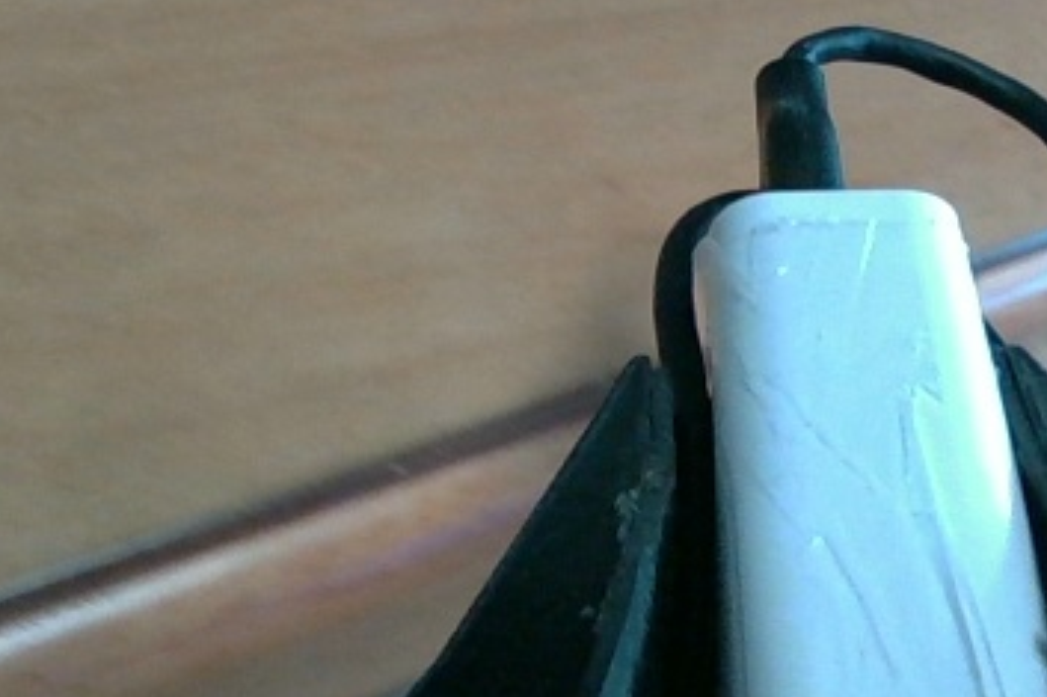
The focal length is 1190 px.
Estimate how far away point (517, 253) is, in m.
0.199
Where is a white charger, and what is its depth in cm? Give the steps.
Location: (873, 517)
Opposite edges: (719, 538), (1028, 523)
Apparent size = √((1028 − 719)² + (538 − 523)²) = 309 px
True size ≈ 2.0 cm
Distance from the camera = focal length × true size / apparent size = 1190 × 2.0 / 309 = 7.7 cm
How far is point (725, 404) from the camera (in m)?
0.082
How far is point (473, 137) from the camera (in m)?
0.217
